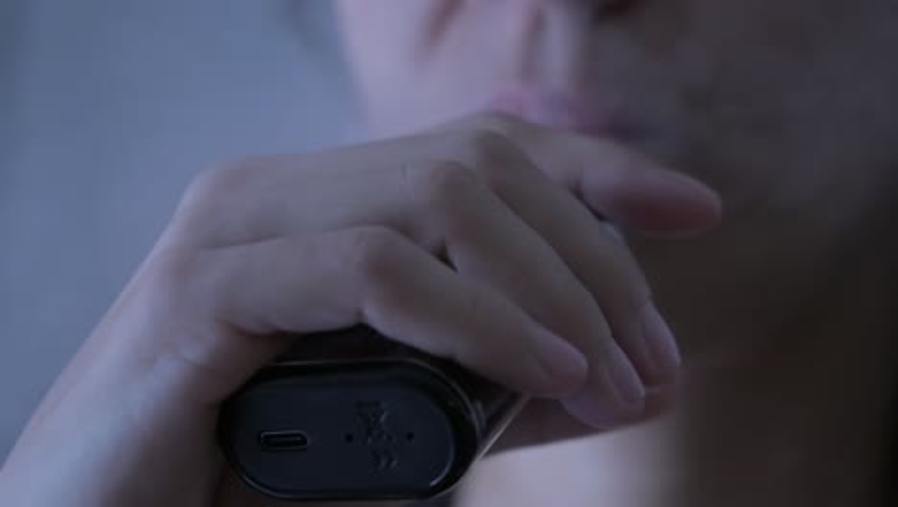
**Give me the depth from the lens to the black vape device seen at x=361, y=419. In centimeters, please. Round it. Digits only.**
29

